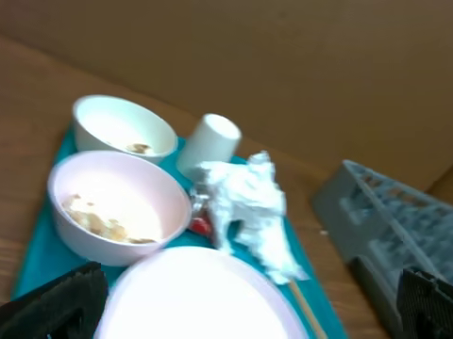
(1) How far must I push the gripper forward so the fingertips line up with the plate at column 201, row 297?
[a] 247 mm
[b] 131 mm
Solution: [b]
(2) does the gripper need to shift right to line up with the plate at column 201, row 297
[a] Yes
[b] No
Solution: [b]
